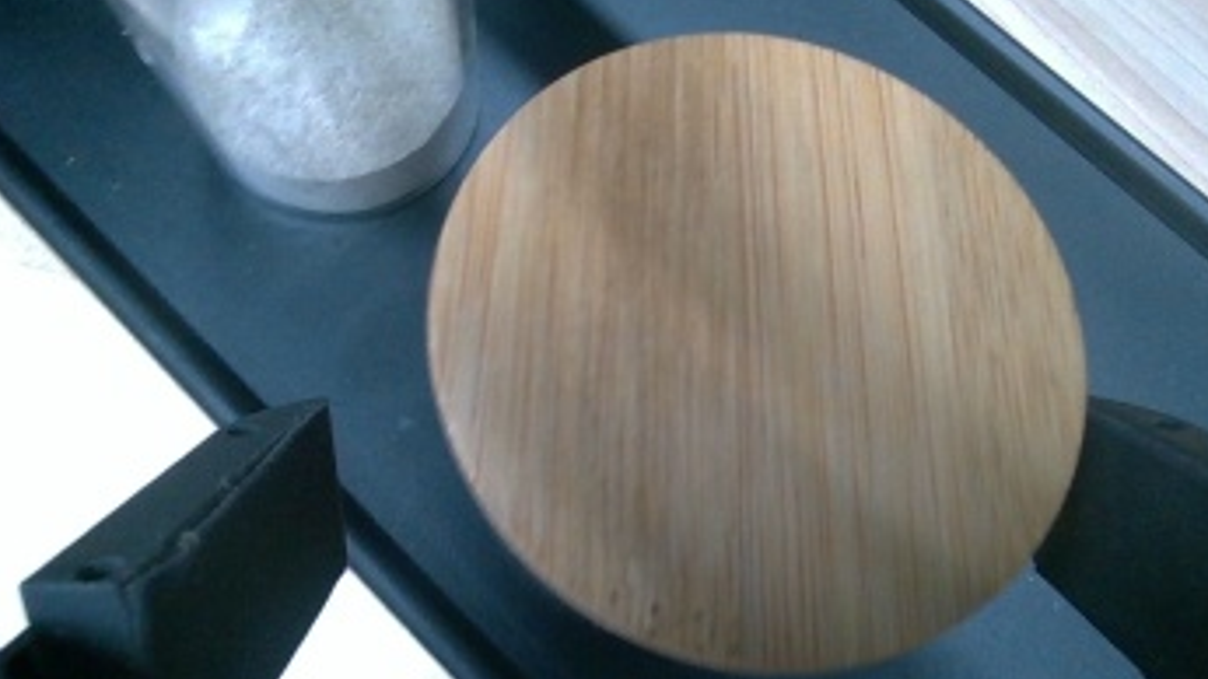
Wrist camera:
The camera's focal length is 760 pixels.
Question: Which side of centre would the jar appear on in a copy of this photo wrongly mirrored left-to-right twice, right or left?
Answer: Left

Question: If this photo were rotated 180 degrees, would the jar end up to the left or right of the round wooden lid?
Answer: Right

